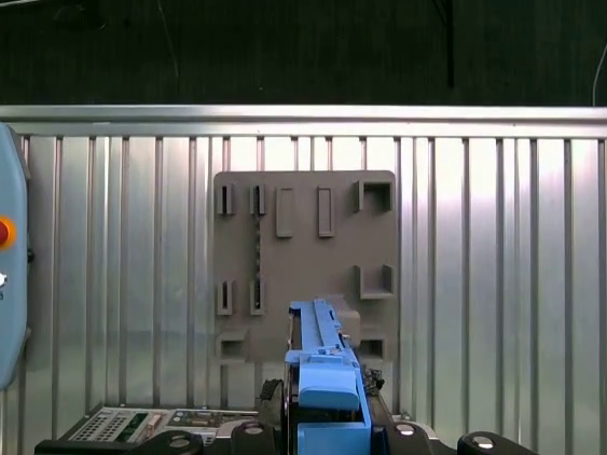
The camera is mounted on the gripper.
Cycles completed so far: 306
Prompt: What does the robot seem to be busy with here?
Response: Handling a blue part over a fixture

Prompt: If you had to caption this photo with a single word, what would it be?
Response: Assembly

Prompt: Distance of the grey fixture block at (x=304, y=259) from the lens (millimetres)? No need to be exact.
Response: 479

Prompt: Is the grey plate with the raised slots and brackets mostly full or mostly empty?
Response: It looks mostly empty, with most of its slots and brackets unfilled.

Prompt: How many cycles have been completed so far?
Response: 306 cycles

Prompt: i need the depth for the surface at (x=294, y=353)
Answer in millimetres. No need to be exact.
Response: 165

